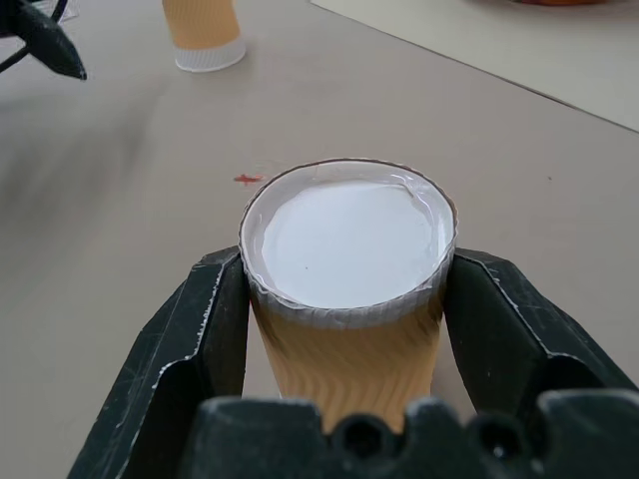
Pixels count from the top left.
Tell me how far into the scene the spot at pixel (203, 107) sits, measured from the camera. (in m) 0.323 m.
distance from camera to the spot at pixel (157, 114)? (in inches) 12.6 in.
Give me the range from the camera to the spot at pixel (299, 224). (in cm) 10.3 cm.
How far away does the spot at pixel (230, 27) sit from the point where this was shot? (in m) 0.353 m.
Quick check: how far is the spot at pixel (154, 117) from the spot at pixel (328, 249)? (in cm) 27.7 cm.
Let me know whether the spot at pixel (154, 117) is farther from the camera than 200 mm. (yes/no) Yes.
